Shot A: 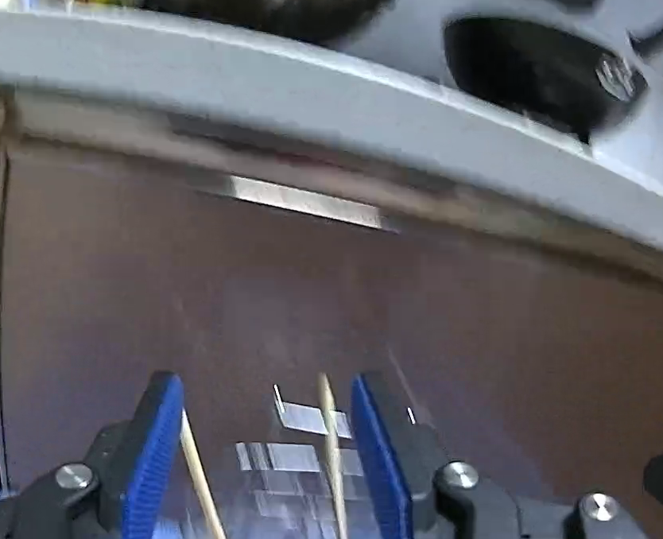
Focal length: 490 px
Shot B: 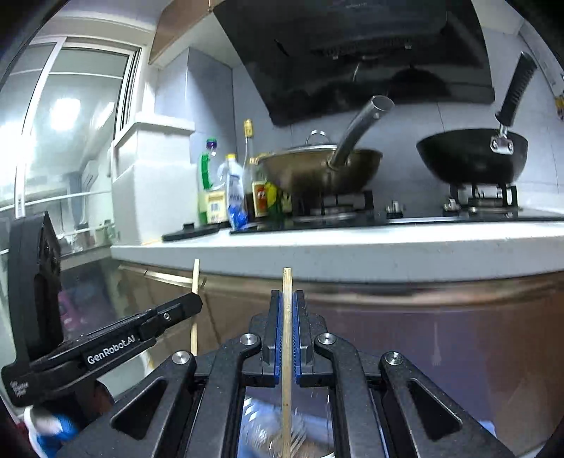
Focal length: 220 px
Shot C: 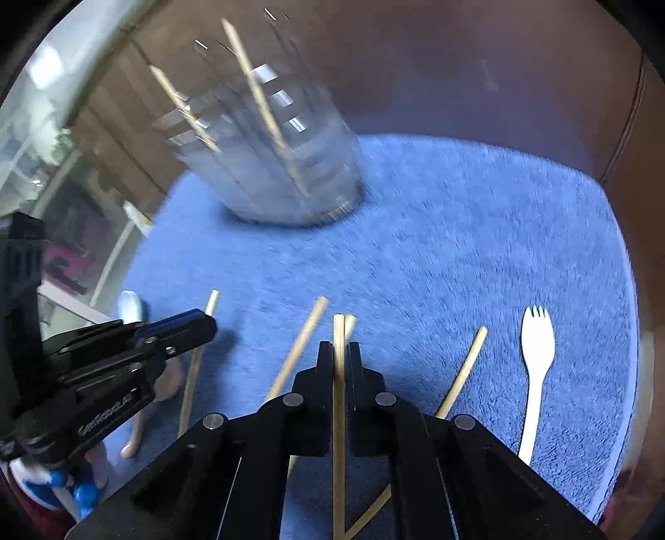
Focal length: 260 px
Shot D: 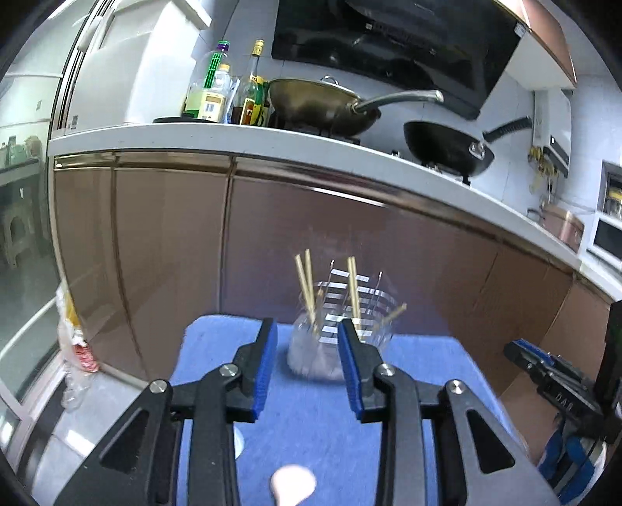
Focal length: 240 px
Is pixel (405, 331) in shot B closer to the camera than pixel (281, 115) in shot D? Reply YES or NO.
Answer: YES
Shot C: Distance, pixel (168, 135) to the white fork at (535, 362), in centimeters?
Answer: 30.7
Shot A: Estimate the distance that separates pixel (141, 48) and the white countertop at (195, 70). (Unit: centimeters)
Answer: 3.2
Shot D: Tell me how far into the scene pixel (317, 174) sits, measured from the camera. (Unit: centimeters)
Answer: 34.8
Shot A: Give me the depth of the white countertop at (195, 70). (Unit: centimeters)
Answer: 23.0
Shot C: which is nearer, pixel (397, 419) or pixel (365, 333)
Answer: pixel (397, 419)
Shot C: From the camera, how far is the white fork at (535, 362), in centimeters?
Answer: 12.2
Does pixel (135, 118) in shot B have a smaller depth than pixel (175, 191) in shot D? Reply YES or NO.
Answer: NO
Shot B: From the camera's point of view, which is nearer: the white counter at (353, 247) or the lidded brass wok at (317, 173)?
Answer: white counter
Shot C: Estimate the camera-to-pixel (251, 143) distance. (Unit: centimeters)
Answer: 13.7
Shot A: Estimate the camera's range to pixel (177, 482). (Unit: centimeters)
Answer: 31.9
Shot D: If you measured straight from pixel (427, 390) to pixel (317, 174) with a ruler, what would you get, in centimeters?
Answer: 33.3
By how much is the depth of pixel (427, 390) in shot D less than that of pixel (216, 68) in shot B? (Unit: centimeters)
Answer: 70.2
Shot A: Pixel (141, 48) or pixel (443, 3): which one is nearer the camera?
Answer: pixel (141, 48)
